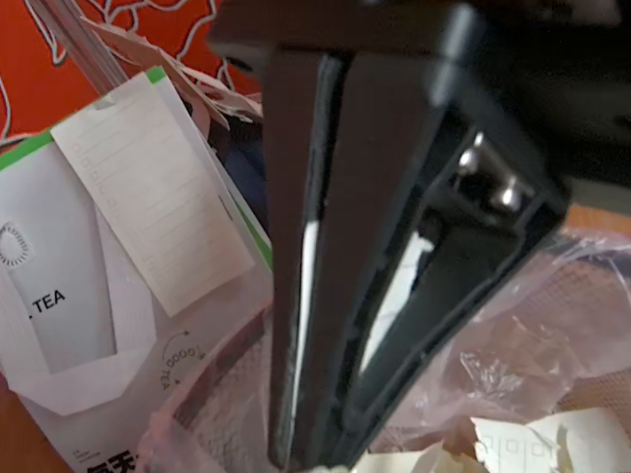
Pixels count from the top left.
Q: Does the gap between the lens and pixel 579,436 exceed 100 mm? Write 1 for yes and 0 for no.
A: 1
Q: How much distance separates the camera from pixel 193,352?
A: About 432 mm from the camera.
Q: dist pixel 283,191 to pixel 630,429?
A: Approximately 208 mm.
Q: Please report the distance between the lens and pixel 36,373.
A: 377 mm from the camera.
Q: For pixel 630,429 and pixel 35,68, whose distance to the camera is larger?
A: Probably pixel 35,68.
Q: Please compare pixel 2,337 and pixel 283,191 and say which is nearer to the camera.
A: Pixel 283,191 is closest.
